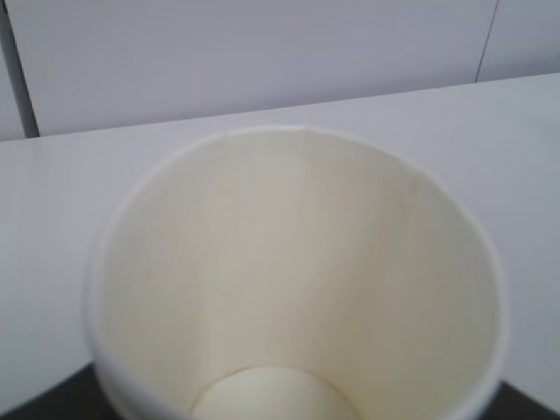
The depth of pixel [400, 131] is 0.31 metres.
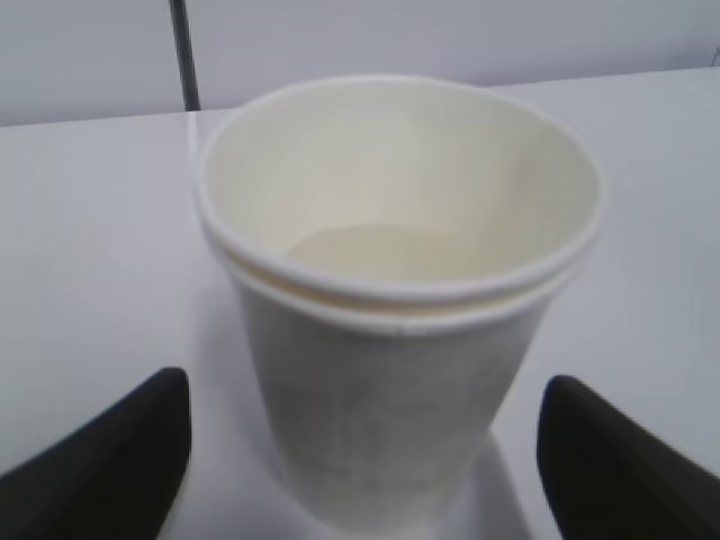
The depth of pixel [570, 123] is 0.32 metres.
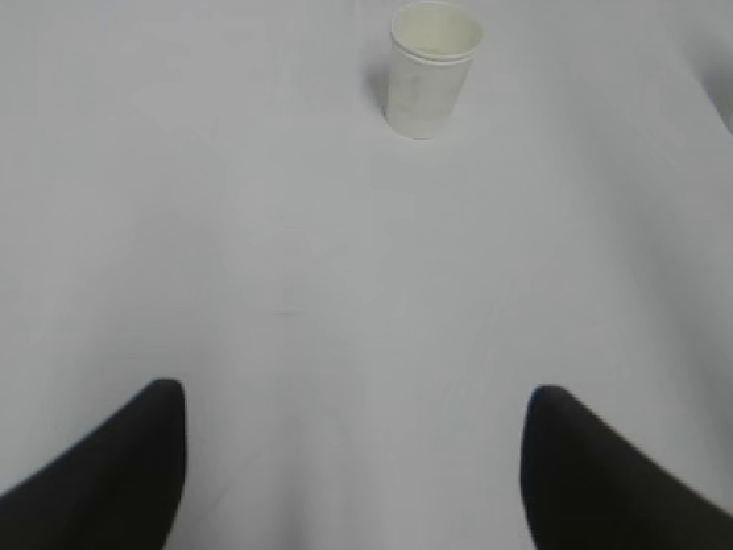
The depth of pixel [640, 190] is 0.51 metres.
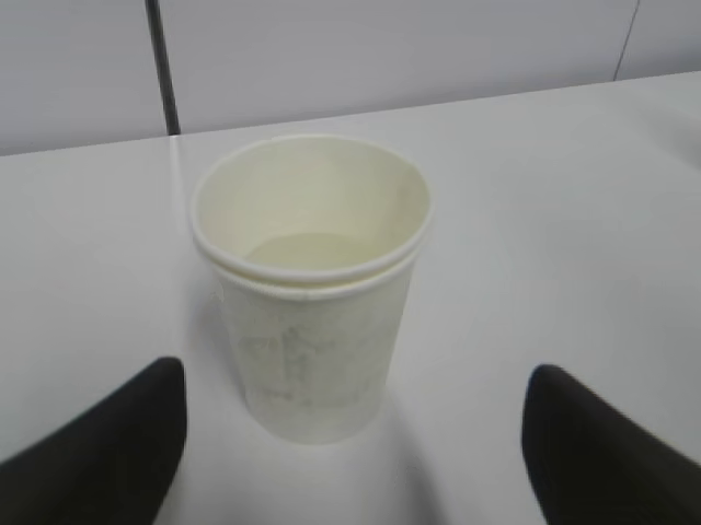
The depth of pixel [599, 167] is 0.35 metres.
